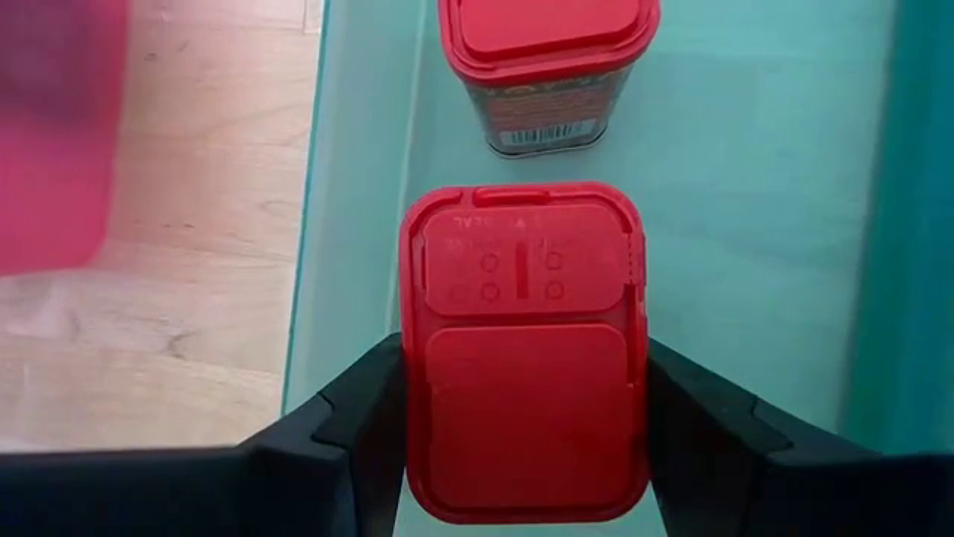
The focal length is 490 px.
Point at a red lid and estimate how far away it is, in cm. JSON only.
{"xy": [525, 254], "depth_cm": 9.2}
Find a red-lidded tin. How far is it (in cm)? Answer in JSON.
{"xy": [541, 52], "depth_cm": 10.7}
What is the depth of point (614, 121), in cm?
18.3
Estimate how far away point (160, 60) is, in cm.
20.7
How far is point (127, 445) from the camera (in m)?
0.21
